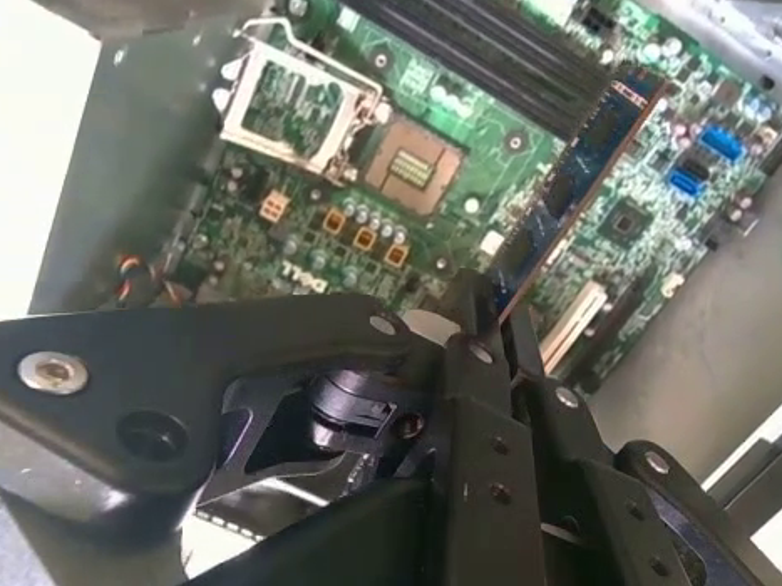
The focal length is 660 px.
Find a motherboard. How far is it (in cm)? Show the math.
Location: (421, 82)
Opposite edges: (231, 88), (755, 206)
Apparent size = sqrt((755 - 231)**2 + (206 - 88)**2) = 537 px
Real size ~ 26.2 cm
Depth = focal length * real size / apparent size = 660 * 26.2 / 537 = 32.2 cm
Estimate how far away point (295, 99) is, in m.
0.320
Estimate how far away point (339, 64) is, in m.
0.303
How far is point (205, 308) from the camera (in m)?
0.093
